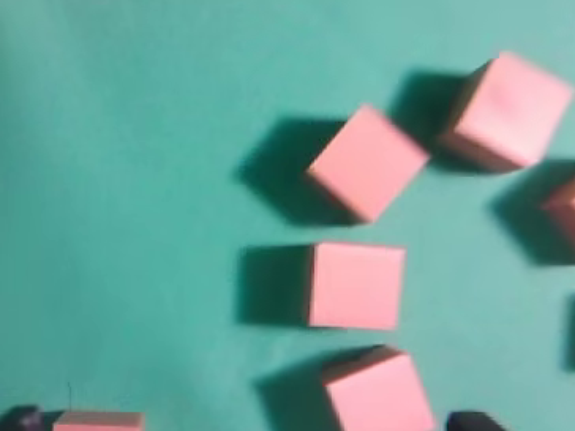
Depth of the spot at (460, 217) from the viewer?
33.1cm

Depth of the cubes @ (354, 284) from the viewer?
29.5cm

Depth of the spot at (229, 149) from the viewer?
32.3cm

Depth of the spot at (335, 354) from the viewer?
32.2cm

